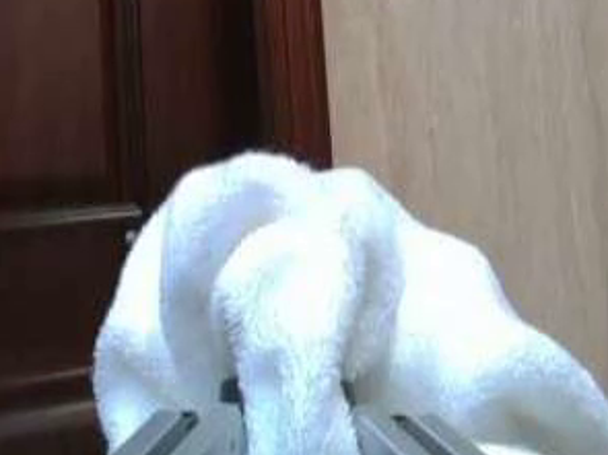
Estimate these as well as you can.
Operator: Is the point at x=240, y=95 in front of the towel located at x=332, y=295, as seen from the camera?
Robot: No.
Operator: Need to know the nearer one: the point at x=77, y=225 or the point at x=530, y=112.
Robot: The point at x=77, y=225.
Operator: Please report the distance between the lens and the point at x=497, y=122. Round it. Write numbers in words.
Robot: Ninety centimetres.
Operator: In this picture, how far from the camera is the point at x=413, y=167? Round it. Write numbers in words.
Robot: Eighty-four centimetres.
Operator: Is the point at x=586, y=332 in excess of 50 centimetres from the lens?
Robot: Yes.
Operator: How far is the point at x=77, y=225 located from the towel located at x=332, y=295? Round it. Write numbers in words.
Robot: Sixty-two centimetres.
Operator: the point at x=532, y=283 further than 60 centimetres from cam
Robot: Yes.
